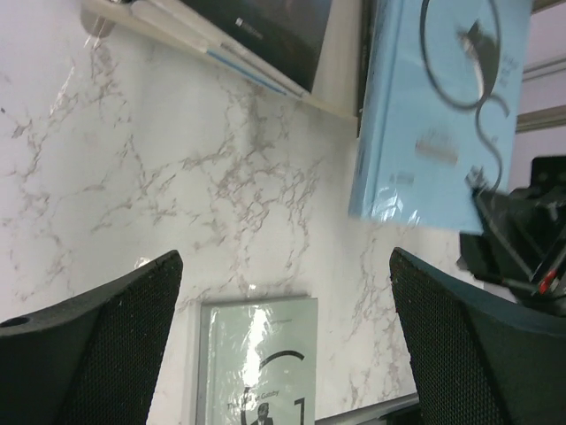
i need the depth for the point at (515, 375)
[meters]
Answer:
About 0.067 meters
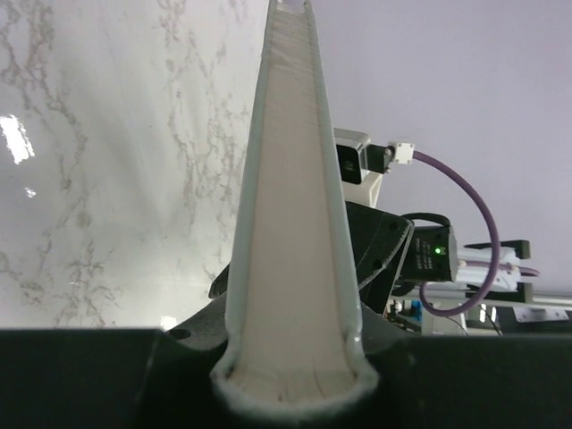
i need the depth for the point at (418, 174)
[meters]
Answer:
About 0.800 meters
